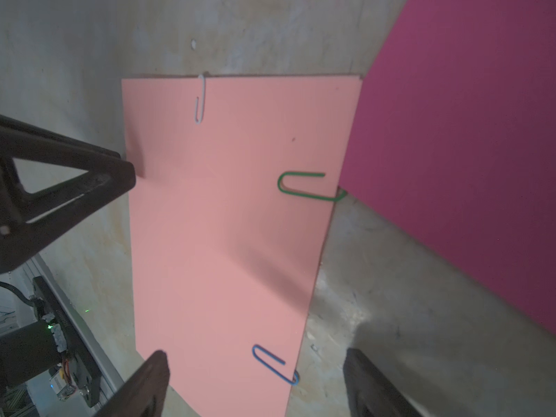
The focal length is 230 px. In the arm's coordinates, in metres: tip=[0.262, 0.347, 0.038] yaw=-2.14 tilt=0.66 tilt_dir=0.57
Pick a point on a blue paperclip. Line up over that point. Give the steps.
Blue paperclip: at (275, 364)
Spot straight below the gripper: (289, 323)
Offset right in the image ≈ -0.008 m
Offset up in the image ≈ -0.026 m
Image right, in the arm's axes = (cos(yaw), sin(yaw)) = (cos(-2.14), sin(-2.14)) = (-0.539, -0.842)
Image up, in the arm's axes = (-sin(yaw), cos(yaw)) = (0.842, -0.539)
Move = offset right × image right + offset up × image up = -0.008 × (-0.539, -0.842) + (-0.026) × (0.842, -0.539) = (-0.018, 0.021) m
New position = tip + move = (0.262, 0.347) + (-0.018, 0.021) = (0.244, 0.368) m
Distance to move = √((-0.018)² + 0.021²) = 0.028 m
Lined up before moving (within 0.02 m)? 0.028 ≥ 0.02, so no
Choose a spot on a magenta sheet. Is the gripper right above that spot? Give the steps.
Magenta sheet: at (469, 162)
Spot straight below the gripper: (289, 323)
Offset right in the image ≈ 0.057 m
Offset up in the image ≈ 0.071 m
Image right, in the arm's axes = (cos(yaw), sin(yaw)) = (cos(-2.14), sin(-2.14)) = (-0.539, -0.842)
Image up, in the arm's axes = (-sin(yaw), cos(yaw)) = (0.842, -0.539)
Move = offset right × image right + offset up × image up = 0.057 × (-0.539, -0.842) + 0.071 × (0.842, -0.539) = (0.029, -0.086) m
New position = tip + move = (0.262, 0.347) + (0.029, -0.086) = (0.291, 0.261) m
Distance to move = √(0.029² + (-0.086)²) = 0.091 m
Lined up (within 0.02 m)? 0.091 ≥ 0.02, so no
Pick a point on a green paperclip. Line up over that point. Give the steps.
Green paperclip: at (307, 188)
Spot straight below the gripper: (289, 323)
Offset right in the image ≈ 0.007 m
Offset up in the image ≈ 0.061 m
Image right, in the arm's axes = (cos(yaw), sin(yaw)) = (cos(-2.14), sin(-2.14)) = (-0.539, -0.842)
Image up, in the arm's axes = (-sin(yaw), cos(yaw)) = (0.842, -0.539)
Move = offset right × image right + offset up × image up = 0.007 × (-0.539, -0.842) + 0.061 × (0.842, -0.539) = (0.048, -0.039) m
New position = tip + move = (0.262, 0.347) + (0.048, -0.039) = (0.310, 0.308) m
Distance to move = √(0.048² + (-0.039)²) = 0.062 m
Lined up before moving (within 0.02 m)? 0.062 ≥ 0.02, so no
